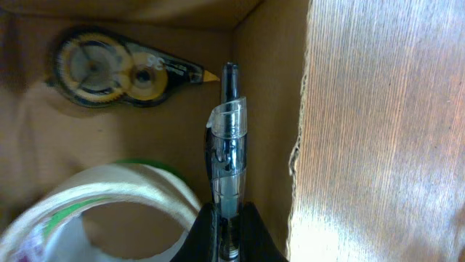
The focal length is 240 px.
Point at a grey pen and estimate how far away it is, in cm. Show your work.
Position in the image: (227, 124)
Endpoints: (205, 161), (245, 161)
Apparent span = 245 - 205 = 40 px
Physical span ≈ 1.4 cm
Depth = focal length * physical span / apparent span = 240 * 1.4 / 40 = 8.4 cm
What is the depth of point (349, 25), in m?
0.18
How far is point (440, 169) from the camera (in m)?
0.23
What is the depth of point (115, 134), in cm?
16.2
